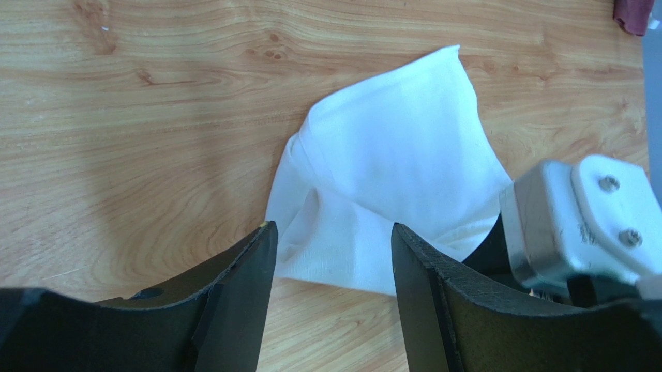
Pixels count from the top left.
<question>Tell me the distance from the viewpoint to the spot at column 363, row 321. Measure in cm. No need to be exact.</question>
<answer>Around 24 centimeters.</answer>
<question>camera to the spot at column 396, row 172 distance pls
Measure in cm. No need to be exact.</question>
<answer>Around 26 centimeters.</answer>
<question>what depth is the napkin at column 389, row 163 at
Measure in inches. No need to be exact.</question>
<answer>Around 10 inches.</answer>
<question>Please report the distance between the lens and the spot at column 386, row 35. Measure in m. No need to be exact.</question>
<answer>Around 0.26 meters.</answer>
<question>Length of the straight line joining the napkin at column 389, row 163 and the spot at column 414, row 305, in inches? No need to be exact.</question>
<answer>Around 6 inches.</answer>
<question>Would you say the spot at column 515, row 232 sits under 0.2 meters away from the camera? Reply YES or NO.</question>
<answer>YES.</answer>
